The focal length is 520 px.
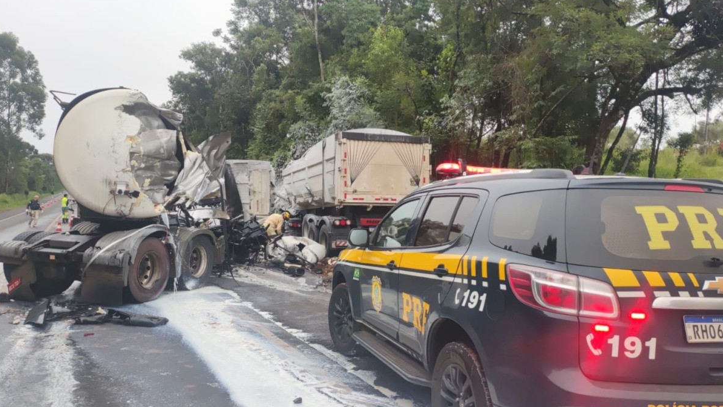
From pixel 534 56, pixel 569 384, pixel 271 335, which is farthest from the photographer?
pixel 534 56

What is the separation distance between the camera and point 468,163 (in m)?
19.1

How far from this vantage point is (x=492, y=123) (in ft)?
58.9

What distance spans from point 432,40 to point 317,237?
14.5m

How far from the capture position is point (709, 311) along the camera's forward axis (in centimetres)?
254

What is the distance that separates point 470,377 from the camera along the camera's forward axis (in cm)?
299

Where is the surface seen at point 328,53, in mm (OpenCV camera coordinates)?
(-2171, -9887, 34596)

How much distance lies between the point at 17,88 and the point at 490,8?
166ft

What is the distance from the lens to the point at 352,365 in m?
5.17

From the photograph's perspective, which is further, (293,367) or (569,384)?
(293,367)

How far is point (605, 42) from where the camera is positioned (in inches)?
495

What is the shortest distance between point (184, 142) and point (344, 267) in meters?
4.75

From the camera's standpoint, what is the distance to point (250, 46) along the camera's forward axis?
42.3m

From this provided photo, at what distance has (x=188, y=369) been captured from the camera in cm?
495

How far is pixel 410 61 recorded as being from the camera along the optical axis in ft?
77.1

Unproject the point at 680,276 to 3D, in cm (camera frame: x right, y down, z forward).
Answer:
(155, 36, 257)

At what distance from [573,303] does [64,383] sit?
14.0ft

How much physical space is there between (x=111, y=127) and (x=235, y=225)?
14.5 feet

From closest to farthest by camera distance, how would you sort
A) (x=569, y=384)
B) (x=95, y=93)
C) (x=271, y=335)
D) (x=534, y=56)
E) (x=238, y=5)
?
(x=569, y=384) → (x=271, y=335) → (x=95, y=93) → (x=534, y=56) → (x=238, y=5)

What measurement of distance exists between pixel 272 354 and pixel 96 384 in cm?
167

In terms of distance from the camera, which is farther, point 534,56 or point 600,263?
point 534,56

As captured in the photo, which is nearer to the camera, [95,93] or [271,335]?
[271,335]

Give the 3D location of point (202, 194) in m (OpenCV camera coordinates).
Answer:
(-2.87, -0.16, 9.34)
